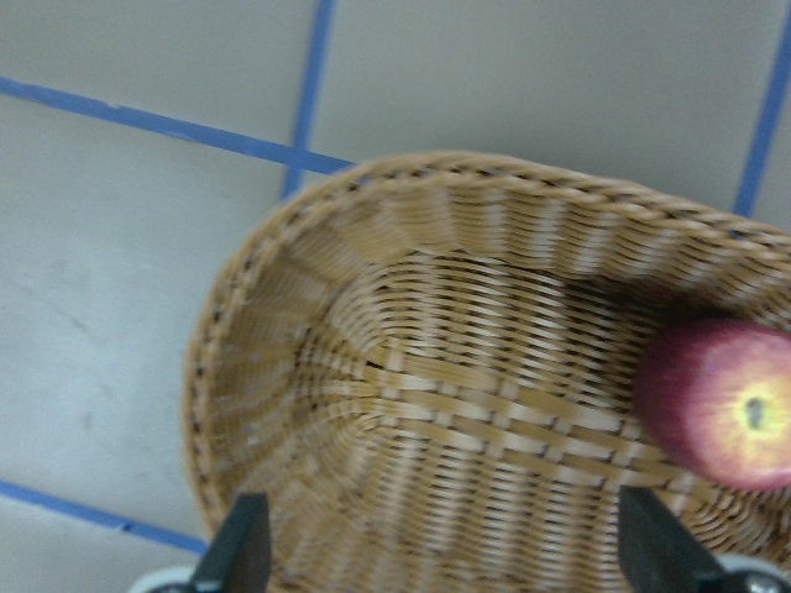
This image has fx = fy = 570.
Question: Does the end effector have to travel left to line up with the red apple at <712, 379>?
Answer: no

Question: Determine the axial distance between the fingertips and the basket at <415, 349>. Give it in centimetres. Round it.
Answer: 15cm

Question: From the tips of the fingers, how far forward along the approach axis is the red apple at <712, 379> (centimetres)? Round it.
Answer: 9cm

